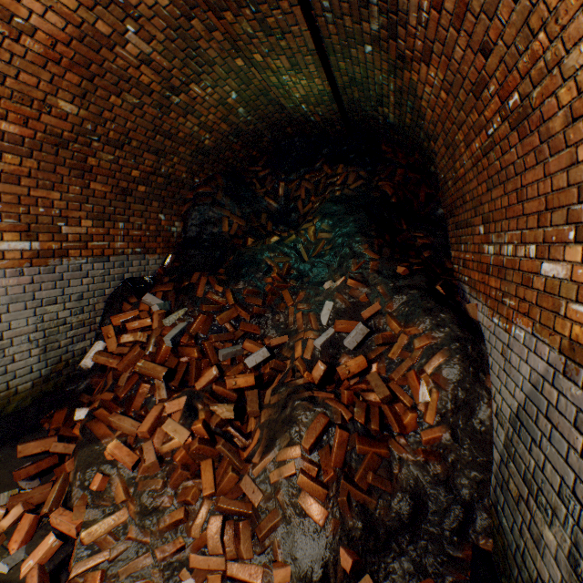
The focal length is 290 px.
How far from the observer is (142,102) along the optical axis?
136 inches

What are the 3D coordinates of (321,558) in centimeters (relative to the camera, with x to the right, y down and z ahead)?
(21, 193, 211)

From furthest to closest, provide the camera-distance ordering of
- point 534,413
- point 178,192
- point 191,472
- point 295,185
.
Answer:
point 295,185
point 178,192
point 191,472
point 534,413

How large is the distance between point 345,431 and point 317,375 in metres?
0.77

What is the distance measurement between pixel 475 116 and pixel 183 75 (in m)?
3.17

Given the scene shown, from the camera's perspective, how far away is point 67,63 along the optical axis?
8.77 feet

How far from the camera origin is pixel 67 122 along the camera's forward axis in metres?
3.02

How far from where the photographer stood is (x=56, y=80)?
8.90 ft

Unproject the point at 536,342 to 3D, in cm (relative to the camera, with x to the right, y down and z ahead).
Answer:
(146, 30, 173)

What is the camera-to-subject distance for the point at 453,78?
2336mm

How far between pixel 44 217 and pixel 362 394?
3.87 meters

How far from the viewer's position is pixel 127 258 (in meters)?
4.32

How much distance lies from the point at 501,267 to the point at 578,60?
144 cm

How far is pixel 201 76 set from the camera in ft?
11.7

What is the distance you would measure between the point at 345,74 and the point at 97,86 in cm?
280

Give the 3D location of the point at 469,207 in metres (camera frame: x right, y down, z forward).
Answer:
(1.96, -0.93, 3.21)

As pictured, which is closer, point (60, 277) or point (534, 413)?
point (534, 413)

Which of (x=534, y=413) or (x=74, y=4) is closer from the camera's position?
(x=534, y=413)

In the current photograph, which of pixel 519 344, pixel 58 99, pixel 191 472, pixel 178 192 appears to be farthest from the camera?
pixel 178 192

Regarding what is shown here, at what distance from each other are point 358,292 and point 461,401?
1.60 m

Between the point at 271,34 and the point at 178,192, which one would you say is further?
the point at 178,192

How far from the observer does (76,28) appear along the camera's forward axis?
2.50 m

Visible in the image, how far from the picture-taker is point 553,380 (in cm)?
153
